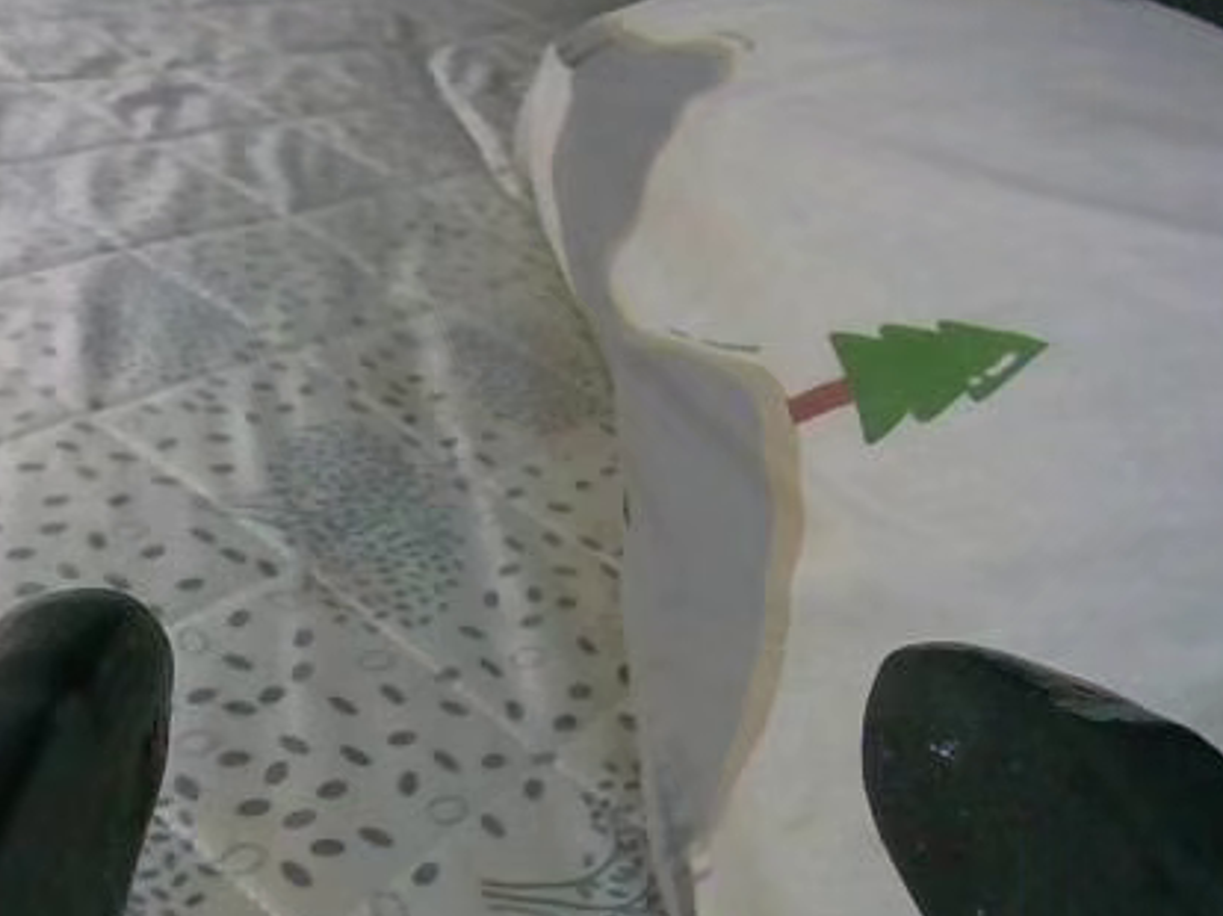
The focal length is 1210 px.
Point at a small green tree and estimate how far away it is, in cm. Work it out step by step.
Position in the image: (929, 367)
Edge pixels: (793, 398), (1032, 358)
Size in pixels = sqrt((1032 - 793)^2 + (398 - 358)^2) = 242 px
Physical size ≈ 5.8 cm
Depth = focal length * physical size / size in pixels = 1210 * 5.8 / 242 = 29.0 cm
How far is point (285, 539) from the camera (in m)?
0.396
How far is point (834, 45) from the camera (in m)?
0.431
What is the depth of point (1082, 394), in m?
0.273
